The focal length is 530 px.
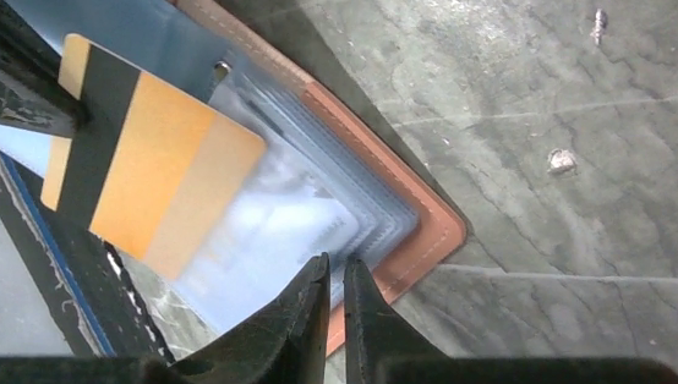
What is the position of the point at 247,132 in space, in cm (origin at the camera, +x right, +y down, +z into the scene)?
(-2.4, -1.6, 14.3)

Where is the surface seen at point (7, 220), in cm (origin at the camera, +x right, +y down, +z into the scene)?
(-21.7, 1.9, 35.2)

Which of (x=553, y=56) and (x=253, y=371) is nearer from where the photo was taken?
(x=253, y=371)

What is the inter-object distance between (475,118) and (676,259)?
53mm

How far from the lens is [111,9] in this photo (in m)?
0.153

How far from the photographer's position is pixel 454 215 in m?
0.138

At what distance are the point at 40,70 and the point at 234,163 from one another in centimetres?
5.3

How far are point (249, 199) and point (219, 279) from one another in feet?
0.127

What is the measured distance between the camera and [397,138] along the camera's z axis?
14.3 cm

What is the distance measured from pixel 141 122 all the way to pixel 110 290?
182 mm

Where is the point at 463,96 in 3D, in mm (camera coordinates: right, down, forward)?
(30, -23, 127)

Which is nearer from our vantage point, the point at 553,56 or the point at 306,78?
the point at 553,56

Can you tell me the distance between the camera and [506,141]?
0.124 meters

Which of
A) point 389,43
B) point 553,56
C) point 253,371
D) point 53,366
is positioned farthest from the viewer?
point 389,43

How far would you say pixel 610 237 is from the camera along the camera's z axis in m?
0.115

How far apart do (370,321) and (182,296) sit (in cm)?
11.7

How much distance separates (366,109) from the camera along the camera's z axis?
0.146 m

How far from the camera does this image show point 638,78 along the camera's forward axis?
0.102 meters

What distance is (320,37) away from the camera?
149 mm

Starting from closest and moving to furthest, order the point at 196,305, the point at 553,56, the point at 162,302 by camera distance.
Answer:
the point at 553,56 → the point at 196,305 → the point at 162,302

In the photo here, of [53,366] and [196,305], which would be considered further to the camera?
[196,305]

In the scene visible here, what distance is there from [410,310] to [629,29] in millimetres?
95

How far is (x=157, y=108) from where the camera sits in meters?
0.140
